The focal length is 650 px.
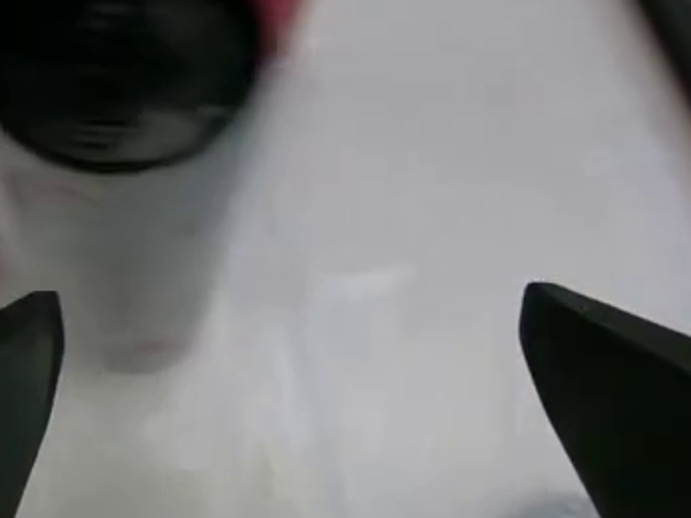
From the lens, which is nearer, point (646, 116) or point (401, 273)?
point (401, 273)

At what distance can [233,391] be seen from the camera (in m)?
0.24

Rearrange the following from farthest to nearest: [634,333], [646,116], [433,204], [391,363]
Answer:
[646,116]
[433,204]
[391,363]
[634,333]

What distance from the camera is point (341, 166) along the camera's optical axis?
29.2 cm

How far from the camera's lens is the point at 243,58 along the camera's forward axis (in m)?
0.12

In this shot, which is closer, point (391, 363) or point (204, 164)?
point (204, 164)

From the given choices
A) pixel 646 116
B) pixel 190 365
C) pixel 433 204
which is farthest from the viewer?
pixel 646 116

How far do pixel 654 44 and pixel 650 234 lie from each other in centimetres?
11.5

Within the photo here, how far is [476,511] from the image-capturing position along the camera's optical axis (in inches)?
10.02

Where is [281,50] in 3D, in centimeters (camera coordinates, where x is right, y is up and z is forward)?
(-3.0, 9.6, 29.5)

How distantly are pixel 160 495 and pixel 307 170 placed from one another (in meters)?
0.14

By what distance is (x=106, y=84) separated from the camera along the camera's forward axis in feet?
0.36

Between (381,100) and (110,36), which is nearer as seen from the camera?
(110,36)

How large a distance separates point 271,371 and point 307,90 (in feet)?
0.43

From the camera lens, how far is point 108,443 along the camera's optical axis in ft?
0.74

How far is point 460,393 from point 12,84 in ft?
0.69

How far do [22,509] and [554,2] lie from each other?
350mm

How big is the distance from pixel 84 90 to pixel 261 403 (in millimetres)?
161

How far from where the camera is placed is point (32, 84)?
107 millimetres

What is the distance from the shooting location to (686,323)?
310mm

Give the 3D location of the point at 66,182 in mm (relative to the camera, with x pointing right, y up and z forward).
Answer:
(-51, 14, 112)

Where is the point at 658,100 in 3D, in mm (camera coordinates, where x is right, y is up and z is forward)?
(156, 81, 356)

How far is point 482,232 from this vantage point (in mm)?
299
